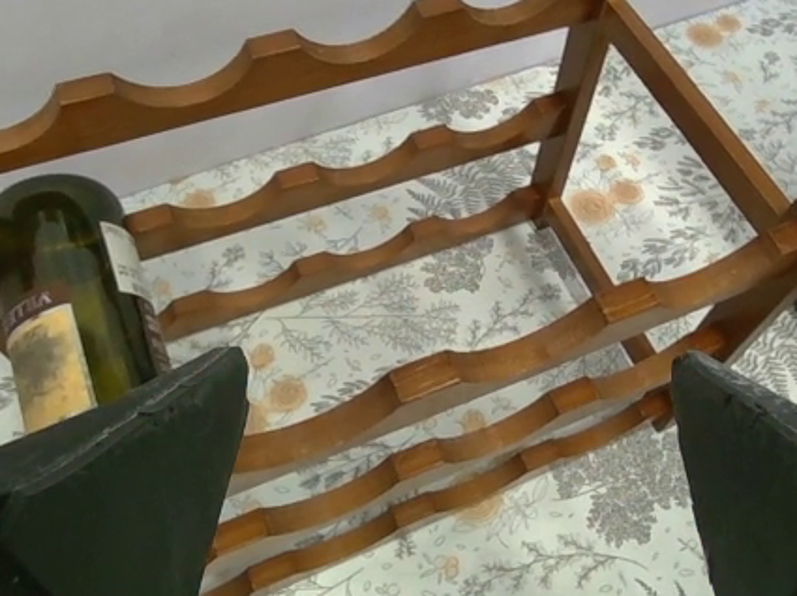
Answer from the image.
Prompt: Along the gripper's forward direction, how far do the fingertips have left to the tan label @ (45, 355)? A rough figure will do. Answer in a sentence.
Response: Measured along the approach axis, the fingertips are short of the tan label @ (45, 355) by 12cm.

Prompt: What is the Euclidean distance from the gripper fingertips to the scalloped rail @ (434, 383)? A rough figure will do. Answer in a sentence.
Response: From the end effector fingertips to the scalloped rail @ (434, 383) it is 15cm.

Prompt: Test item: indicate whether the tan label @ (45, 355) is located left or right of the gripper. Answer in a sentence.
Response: To reach the tan label @ (45, 355), the hand has to go left.

